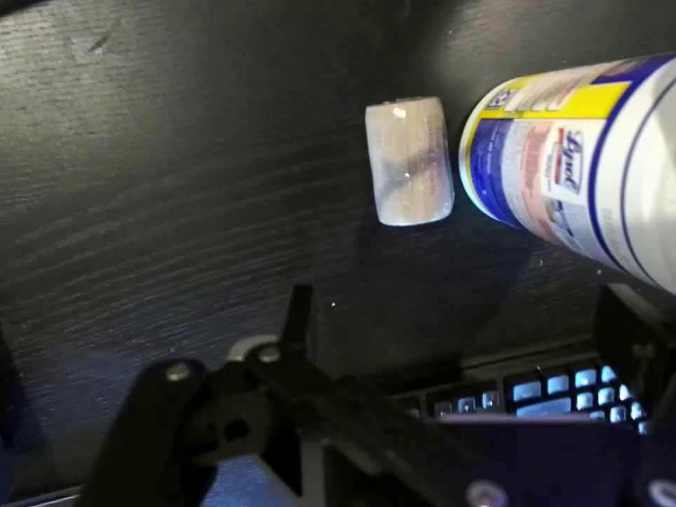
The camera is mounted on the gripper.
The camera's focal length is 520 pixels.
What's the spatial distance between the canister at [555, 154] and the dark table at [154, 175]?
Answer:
About 24.2 centimetres.
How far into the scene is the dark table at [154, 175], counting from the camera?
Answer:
About 33.9 centimetres.
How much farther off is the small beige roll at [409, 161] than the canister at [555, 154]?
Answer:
About 9.4 centimetres.
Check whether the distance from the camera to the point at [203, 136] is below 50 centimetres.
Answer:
Yes.
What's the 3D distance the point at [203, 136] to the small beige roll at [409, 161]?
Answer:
About 13.5 centimetres.
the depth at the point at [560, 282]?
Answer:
About 40.3 centimetres.
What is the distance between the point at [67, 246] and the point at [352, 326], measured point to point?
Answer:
About 19.8 centimetres.
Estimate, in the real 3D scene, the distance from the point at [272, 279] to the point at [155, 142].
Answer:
About 11.7 centimetres.
